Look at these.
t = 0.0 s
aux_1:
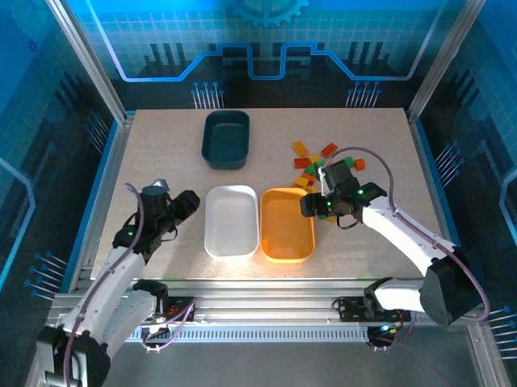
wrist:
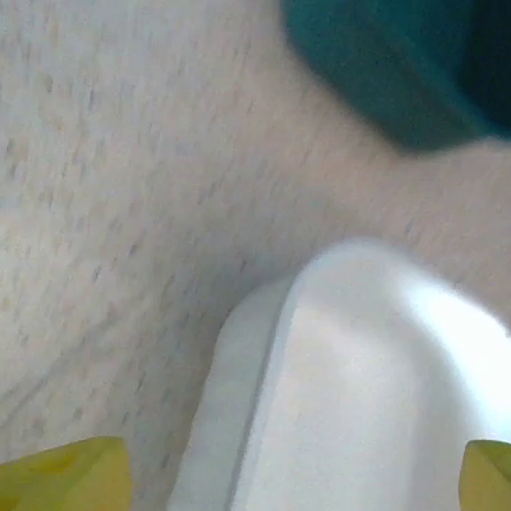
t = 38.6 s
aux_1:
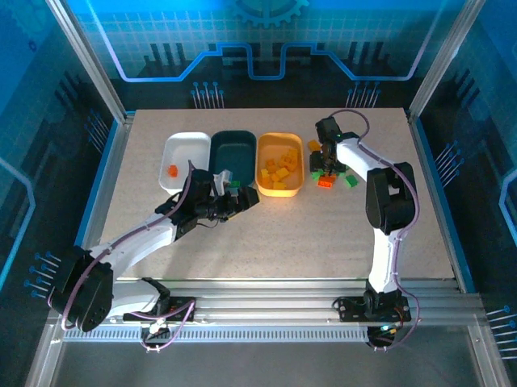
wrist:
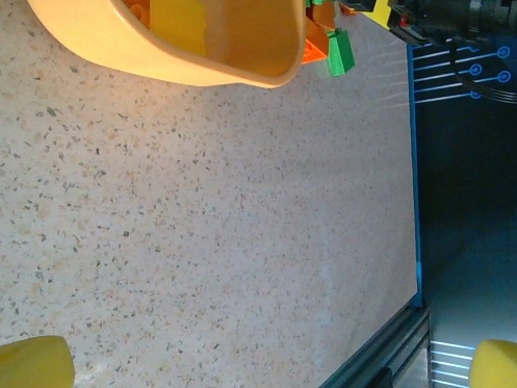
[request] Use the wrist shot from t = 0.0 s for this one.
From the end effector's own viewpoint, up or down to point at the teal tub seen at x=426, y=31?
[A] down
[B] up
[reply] B
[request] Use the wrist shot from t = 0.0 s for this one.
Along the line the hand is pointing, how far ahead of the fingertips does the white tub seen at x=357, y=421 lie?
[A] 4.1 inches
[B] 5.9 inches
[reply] B
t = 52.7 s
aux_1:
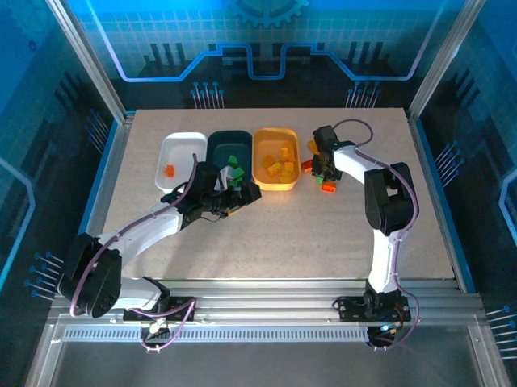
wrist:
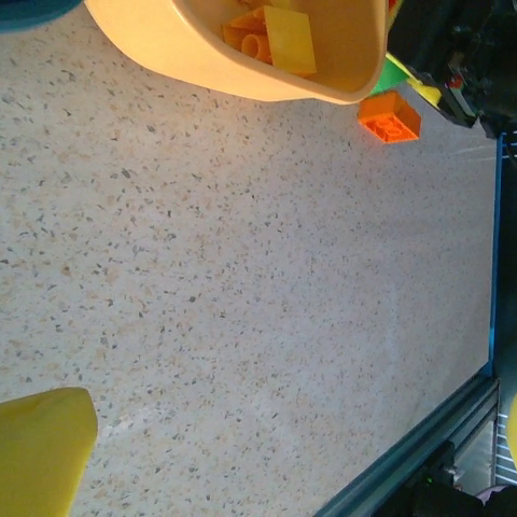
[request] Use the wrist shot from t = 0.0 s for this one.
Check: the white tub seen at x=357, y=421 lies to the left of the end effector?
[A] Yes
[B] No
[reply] B
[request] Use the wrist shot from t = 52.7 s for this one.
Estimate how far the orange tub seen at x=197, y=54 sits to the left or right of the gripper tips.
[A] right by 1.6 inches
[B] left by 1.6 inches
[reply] B
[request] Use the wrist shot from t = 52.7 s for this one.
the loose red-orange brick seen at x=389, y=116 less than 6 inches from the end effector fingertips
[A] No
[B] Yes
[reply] A
